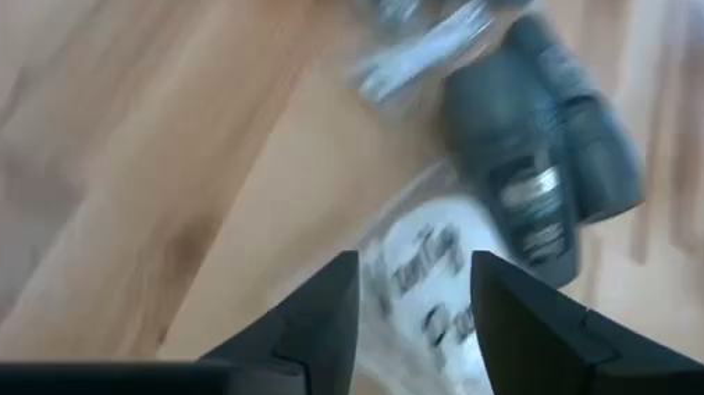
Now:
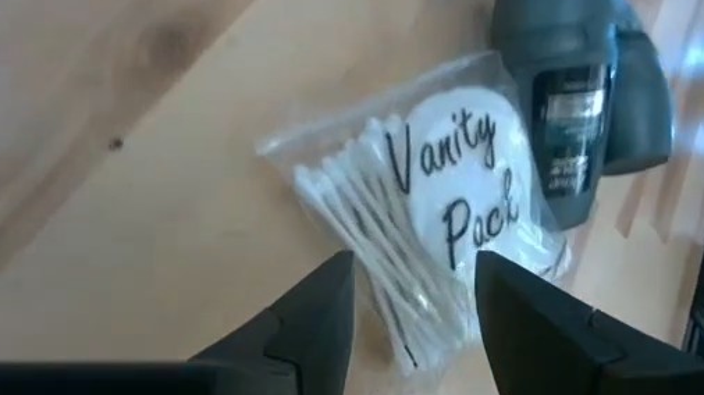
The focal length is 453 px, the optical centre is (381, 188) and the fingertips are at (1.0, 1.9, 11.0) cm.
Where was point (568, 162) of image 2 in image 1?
[539, 234]
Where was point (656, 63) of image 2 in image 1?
[606, 120]
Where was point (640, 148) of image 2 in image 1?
[609, 198]
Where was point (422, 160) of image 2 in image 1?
[399, 281]
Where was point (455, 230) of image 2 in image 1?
[437, 333]
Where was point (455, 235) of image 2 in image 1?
[438, 338]
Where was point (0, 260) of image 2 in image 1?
out of view
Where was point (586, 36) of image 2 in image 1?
[524, 130]
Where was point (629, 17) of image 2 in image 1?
[573, 80]
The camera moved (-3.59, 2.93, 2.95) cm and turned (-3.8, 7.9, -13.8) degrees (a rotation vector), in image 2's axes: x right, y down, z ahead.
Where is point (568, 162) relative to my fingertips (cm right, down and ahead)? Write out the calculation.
Match in image 1: (539, 234)
Lens distortion: small
Corrected for the turn = (539, 234) rotated by (3.8, -7.9, 13.8) degrees = (460, 230)
Disparity in x = 460 - 568 = -108 px
Pixels from centre = 460 - 381 = 79 px
Depth = (focal length * move right - pixels from centre * move ahead) / disparity = (453 * (-3.59) - 79 * 2.95) / (-108) = (-1626.27 - 233.05) / (-108) = -1859.32 / (-108) = 17.2 cm
Right of the camera = (x - centre x) * depth / focal length = (568 - 381) * 17.2 / 453 = 7.1 cm
Down from the camera = (y - centre y) * depth / focal length = (162 - 188) * 17.2 / 453 = -1.0 cm
Offset = (right, down, depth) - fingertips = (7.1, -1.0, 17.2) - (1.0, 1.9, 11.0) = (6.1, -2.9, 6.2) cm
Would the fingertips close on that exact spot? no
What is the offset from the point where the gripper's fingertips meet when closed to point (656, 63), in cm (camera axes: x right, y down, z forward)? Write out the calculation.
Match in image 1: (606, 120)
Lens distortion: small
Corrected for the turn = (606, 120) rotated by (3.8, -7.9, 13.8) degrees = (547, 140)
Disparity in x = 547 - 656 = -109 px
Pixels from centre = 547 - 381 = 166 px
Depth = (focal length * move right - pixels from centre * move ahead) / disparity = (453 * (-3.59) - 166 * 2.95) / (-109) = (-1626.27 - 489.7) / (-109) = -2115.97 / (-109) = 19.4 cm
Right of the camera = (x - centre x) * depth / focal length = (656 - 381) * 19.4 / 453 = 11.8 cm
Down from the camera = (y - centre y) * depth / focal length = (63 - 188) * 19.4 / 453 = -5.4 cm
Offset = (right, down, depth) - fingertips = (11.8, -5.4, 19.4) - (1.0, 1.9, 11.0) = (10.8, -7.3, 8.4) cm
Would the fingertips close on that exact spot? no
